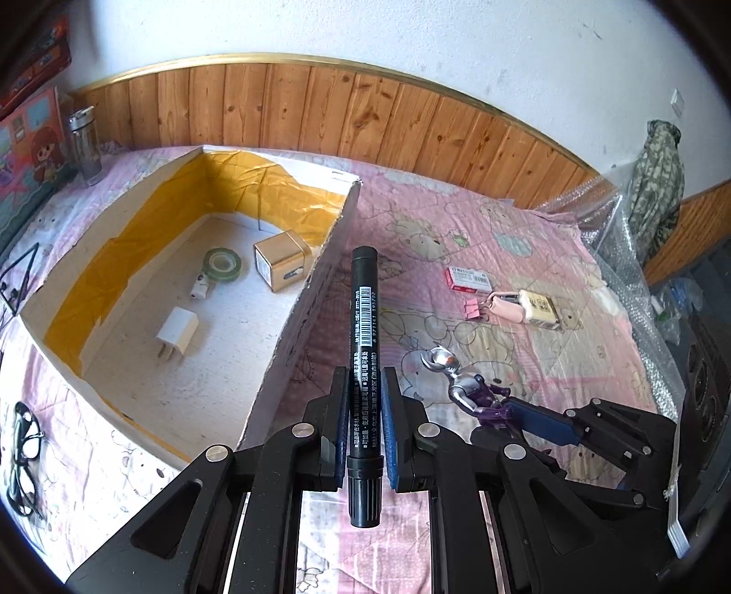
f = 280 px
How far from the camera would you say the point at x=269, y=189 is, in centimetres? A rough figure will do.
32 centimetres
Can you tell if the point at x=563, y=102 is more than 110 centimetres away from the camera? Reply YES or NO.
NO
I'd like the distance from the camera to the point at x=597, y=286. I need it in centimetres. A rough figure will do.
52 centimetres
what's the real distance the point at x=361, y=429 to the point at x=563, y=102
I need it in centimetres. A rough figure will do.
81 centimetres
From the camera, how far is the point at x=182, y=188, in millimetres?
289 millimetres
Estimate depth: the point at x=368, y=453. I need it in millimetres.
105 millimetres
